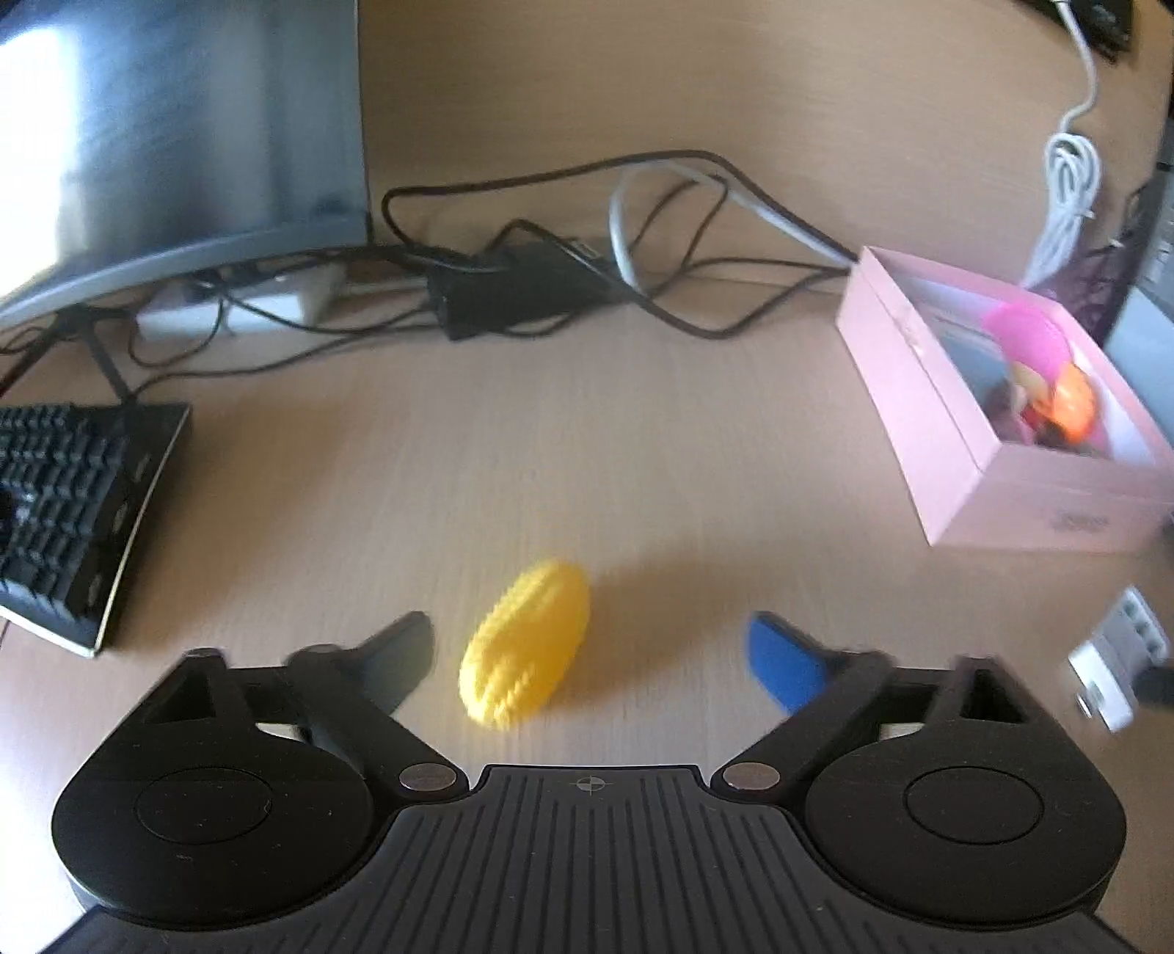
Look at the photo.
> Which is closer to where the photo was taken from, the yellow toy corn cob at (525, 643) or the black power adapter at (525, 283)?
The yellow toy corn cob.
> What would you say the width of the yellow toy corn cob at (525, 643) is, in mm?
34 millimetres wide.
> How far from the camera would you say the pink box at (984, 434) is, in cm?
Depth: 19.8 centimetres.
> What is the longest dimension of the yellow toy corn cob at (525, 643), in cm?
6.5 centimetres end to end.
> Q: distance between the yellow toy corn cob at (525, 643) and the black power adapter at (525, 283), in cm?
Best guess: 23.4 centimetres.
